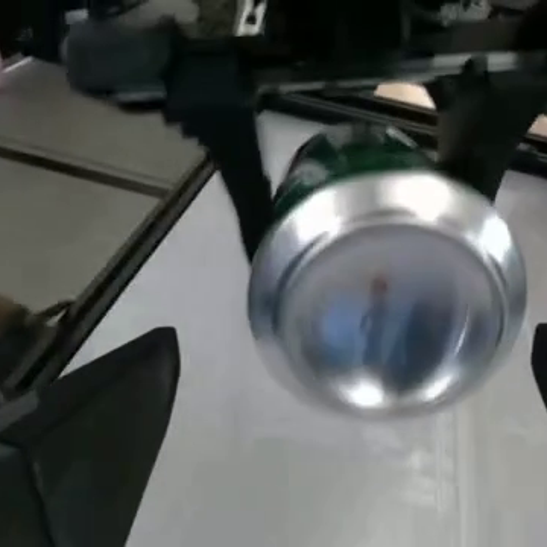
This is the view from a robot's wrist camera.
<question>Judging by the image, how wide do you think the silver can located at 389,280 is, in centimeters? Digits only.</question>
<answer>6.1</answer>
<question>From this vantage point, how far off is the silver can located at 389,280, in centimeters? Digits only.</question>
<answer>10.7</answer>
